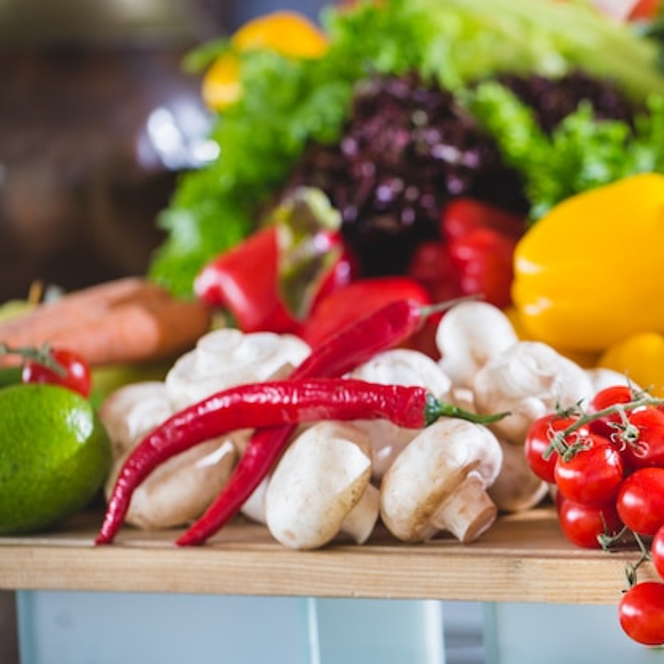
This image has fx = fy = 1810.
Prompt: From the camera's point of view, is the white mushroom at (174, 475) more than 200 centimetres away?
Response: No

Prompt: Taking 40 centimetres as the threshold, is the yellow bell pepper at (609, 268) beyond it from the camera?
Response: Yes

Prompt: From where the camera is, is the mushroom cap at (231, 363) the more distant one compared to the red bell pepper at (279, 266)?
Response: No

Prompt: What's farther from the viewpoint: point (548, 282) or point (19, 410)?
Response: Point (548, 282)

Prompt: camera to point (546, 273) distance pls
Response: 79.4 centimetres

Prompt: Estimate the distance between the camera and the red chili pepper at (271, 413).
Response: 65.4 centimetres

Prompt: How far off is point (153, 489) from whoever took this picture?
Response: 66.3 centimetres

